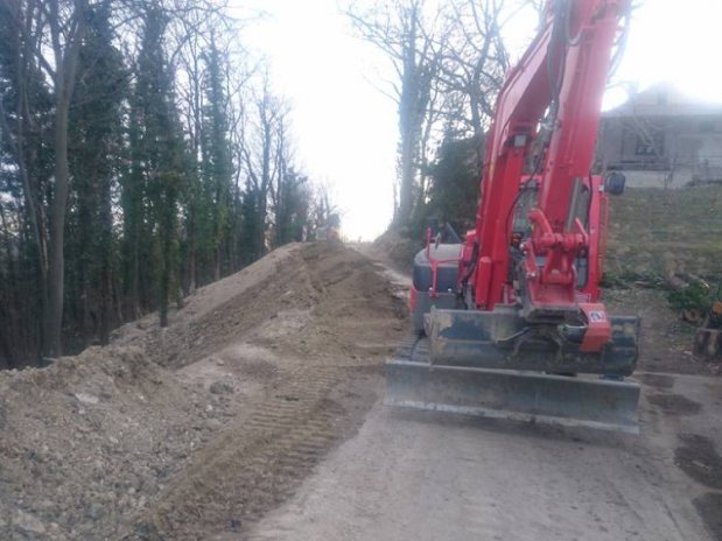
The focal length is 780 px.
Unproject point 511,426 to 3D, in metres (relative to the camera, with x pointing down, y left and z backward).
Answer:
(1.64, -1.58, -8.28)

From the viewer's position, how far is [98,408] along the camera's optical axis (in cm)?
706

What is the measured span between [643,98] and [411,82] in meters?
9.92

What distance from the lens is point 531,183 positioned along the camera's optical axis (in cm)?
835

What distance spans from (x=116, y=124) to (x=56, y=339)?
11080 mm

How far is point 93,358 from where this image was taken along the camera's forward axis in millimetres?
8068

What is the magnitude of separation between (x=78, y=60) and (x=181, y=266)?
42.5 ft

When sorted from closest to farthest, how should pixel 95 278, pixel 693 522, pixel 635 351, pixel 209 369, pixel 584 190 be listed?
pixel 693 522
pixel 635 351
pixel 584 190
pixel 209 369
pixel 95 278

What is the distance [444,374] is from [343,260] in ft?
51.7

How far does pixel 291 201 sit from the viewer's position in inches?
2240

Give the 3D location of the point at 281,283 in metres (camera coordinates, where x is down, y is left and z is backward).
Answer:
(0.37, 2.17, -21.13)

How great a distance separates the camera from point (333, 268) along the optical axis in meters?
22.9

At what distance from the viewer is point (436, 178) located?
23.7 metres

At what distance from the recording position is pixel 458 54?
24.3 metres

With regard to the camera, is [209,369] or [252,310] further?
[252,310]

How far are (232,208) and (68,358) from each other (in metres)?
38.2

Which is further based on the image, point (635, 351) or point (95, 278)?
point (95, 278)

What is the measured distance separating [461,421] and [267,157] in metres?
46.7

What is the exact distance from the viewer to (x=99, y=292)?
101 ft

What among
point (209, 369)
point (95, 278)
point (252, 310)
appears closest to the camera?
point (209, 369)

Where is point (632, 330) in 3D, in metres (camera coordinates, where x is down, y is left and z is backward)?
(0.56, -2.54, -7.45)

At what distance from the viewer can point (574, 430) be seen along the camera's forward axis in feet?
27.1

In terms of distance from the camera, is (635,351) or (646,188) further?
(646,188)
